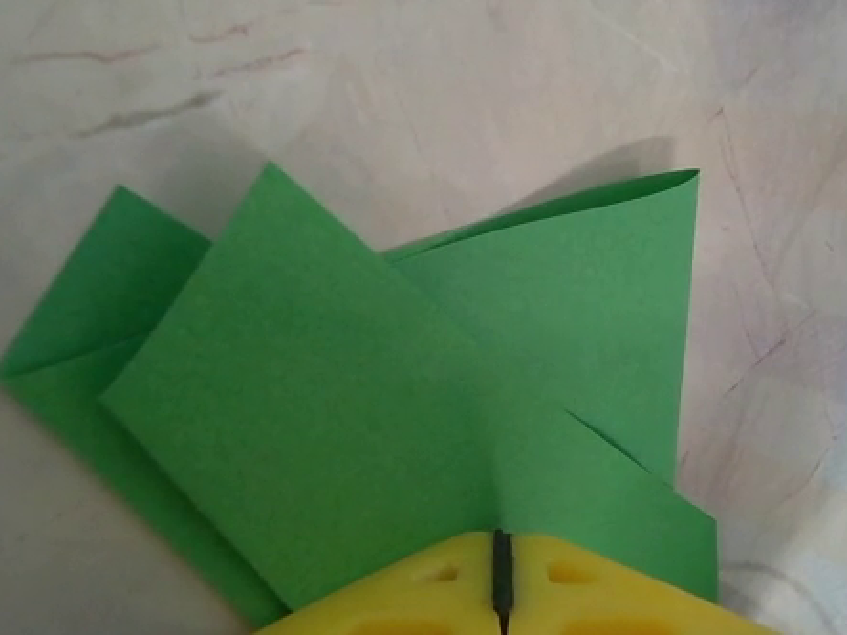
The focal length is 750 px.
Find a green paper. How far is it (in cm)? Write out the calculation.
Position in the image: (331, 419)
Opposite edges: (314, 598), (504, 363)
Apparent size = √((504 - 314)² + (598 - 363)²) = 302 px
Actual size ≈ 3.0 cm
Distance from the camera = focal length × actual size / apparent size = 750 × 3.0 / 302 = 7.5 cm
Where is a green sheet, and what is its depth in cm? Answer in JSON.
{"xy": [136, 257], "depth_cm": 5.4}
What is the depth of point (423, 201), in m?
0.074
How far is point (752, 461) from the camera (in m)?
0.153
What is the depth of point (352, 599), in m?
0.073
